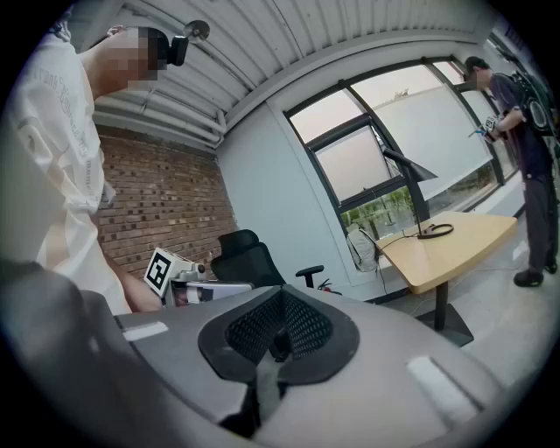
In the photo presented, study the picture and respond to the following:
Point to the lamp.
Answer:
(411,192)

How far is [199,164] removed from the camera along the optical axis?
1.490 m

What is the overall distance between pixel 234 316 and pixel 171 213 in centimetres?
138.2

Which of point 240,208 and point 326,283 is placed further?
point 240,208

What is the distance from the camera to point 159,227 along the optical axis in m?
0.896

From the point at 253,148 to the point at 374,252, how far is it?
5.840 ft

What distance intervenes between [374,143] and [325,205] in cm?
109.5

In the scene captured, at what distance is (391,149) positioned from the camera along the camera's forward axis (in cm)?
107.4

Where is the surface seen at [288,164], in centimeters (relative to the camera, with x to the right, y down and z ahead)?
(7.9, -60.8, 134.8)

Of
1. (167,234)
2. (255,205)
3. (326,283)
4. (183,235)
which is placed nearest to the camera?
(167,234)

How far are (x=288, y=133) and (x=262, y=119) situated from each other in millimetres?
467

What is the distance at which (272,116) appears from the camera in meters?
1.376

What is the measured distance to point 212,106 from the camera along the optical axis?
132.1 centimetres

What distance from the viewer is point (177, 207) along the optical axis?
1.086m

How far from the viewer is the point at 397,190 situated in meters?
1.169

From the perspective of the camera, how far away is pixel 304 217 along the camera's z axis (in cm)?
131.9

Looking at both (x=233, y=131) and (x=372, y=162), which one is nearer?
(x=372, y=162)

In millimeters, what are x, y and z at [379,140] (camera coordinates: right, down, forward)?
(1187, -971, 1229)
